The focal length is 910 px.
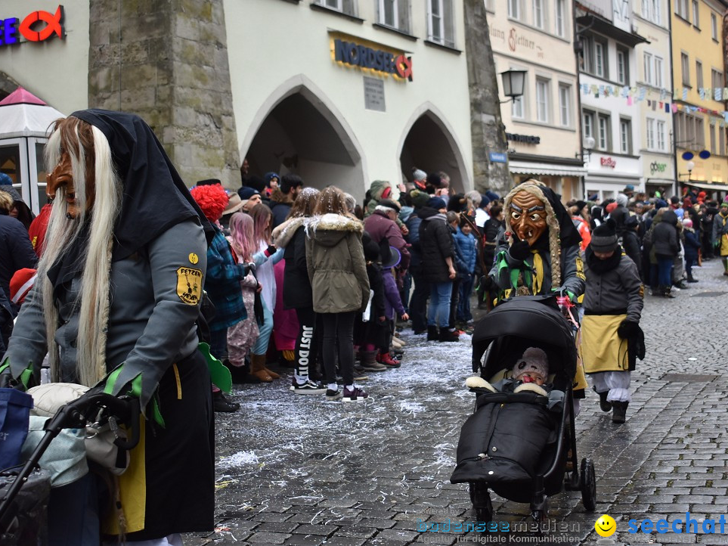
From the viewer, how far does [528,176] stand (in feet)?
89.7

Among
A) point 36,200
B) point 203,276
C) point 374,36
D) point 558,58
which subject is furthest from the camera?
point 558,58

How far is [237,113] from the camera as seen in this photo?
13879 mm

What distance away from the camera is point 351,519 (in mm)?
4941

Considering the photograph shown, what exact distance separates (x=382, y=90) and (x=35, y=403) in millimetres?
15588

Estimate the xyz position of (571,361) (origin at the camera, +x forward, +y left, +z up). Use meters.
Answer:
(4.85, -1.11, -0.48)

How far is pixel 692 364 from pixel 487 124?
1226 cm

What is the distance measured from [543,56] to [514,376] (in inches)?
974

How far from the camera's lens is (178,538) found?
3.27 meters

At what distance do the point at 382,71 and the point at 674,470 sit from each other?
1317 cm

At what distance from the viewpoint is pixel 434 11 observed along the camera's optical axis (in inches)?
786

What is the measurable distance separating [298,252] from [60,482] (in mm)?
6063

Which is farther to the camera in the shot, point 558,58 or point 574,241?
point 558,58

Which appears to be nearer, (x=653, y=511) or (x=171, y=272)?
(x=171, y=272)

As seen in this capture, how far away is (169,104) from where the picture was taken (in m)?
12.3

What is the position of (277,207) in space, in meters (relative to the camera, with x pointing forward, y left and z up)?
(10.40, 0.99, 0.75)

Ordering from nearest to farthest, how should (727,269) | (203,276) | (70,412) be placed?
(70,412)
(203,276)
(727,269)

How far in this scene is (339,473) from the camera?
5914 mm

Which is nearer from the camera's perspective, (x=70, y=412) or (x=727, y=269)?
(x=70, y=412)

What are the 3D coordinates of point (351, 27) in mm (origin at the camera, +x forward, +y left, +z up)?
(16765, 238, 4534)

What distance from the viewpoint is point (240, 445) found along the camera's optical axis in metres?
6.76

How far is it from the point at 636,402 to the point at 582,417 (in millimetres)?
852

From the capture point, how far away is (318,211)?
857cm
